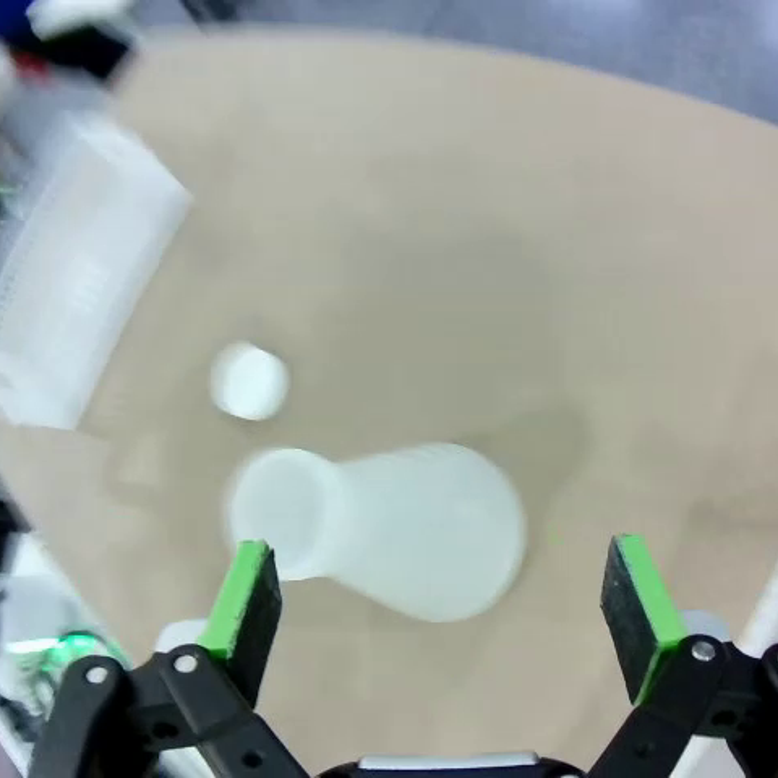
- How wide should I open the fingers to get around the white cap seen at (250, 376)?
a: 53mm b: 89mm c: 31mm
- a
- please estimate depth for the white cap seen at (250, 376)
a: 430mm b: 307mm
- a
